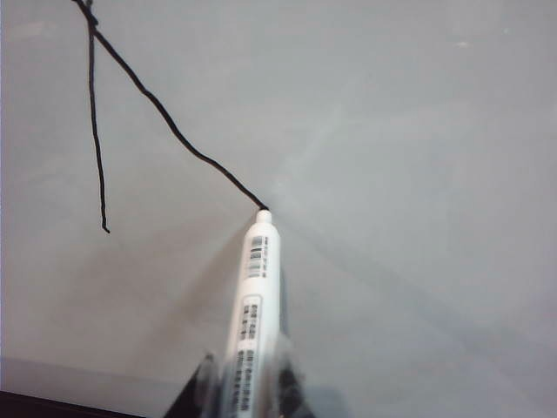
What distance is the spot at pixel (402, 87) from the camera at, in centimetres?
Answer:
14.2 centimetres
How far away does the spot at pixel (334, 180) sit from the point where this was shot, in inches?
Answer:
6.6 inches
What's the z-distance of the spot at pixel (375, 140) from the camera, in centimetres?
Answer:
15.5 centimetres
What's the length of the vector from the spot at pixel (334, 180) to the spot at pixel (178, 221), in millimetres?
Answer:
86 millimetres
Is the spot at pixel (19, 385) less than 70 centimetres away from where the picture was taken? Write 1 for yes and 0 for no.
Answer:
1
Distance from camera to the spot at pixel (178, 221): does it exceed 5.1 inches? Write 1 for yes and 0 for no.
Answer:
1
